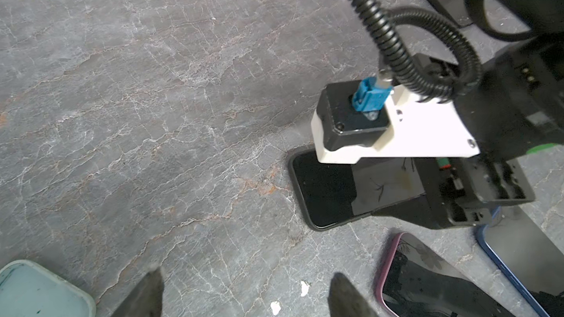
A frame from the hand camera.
Question: Would pushing the blue-rimmed phone at (533, 259) toward the gripper mean moving it leftward in the camera's view?
1) no
2) yes
Answer: 2

Question: Sliding the blue-rimmed phone at (533, 259) straight sideways out of the frame, which way is the longer trip, left or right?
1) left
2) right
Answer: 1

